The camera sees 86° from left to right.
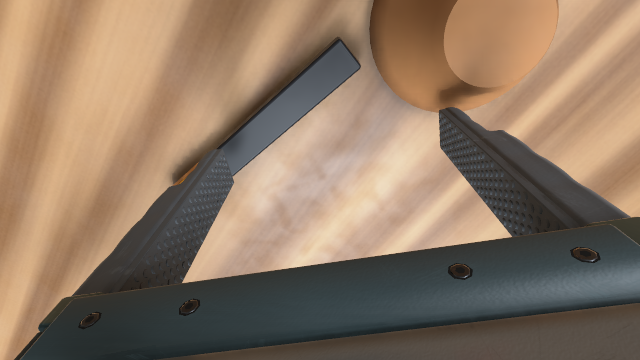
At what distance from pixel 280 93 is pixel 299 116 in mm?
19

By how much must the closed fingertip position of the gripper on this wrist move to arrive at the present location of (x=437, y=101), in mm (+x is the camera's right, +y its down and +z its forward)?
(66, -29, 3)

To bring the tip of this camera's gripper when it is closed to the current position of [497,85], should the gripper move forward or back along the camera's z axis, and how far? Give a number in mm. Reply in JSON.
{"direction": "back", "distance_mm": 34}

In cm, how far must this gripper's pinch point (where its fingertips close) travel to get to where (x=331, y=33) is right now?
7.4

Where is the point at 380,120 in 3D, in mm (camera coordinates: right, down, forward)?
(43, -42, 243)

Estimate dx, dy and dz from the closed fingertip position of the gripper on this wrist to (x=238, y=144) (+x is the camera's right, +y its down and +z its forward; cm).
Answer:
(-6.2, -0.5, 2.4)

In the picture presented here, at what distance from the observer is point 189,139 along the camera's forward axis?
0.252 metres

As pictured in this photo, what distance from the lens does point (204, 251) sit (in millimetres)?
301

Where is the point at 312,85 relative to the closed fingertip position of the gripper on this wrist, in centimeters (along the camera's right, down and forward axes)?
(-1.1, -3.9, 0.5)

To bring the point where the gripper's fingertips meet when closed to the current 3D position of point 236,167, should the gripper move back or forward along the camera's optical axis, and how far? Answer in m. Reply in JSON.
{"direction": "forward", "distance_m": 0.032}

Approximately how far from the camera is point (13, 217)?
0.942ft

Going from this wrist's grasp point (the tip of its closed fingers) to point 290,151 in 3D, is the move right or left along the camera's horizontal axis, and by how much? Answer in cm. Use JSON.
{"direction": "left", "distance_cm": 2.9}

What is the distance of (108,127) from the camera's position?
249 mm

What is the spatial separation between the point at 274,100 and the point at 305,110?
2.1 centimetres

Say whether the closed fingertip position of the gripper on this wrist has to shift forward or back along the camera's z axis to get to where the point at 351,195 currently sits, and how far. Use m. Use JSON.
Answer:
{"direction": "forward", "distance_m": 0.065}

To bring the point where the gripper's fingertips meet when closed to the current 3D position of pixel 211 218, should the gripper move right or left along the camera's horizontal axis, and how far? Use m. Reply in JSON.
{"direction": "left", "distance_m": 0.062}

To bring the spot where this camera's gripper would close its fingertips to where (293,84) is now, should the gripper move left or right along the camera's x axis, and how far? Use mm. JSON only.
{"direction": "left", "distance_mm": 23}

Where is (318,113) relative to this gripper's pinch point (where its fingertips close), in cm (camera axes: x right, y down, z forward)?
(-0.8, -2.8, 3.4)

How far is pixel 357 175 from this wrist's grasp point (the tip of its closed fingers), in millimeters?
63

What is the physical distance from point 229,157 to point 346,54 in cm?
10.3
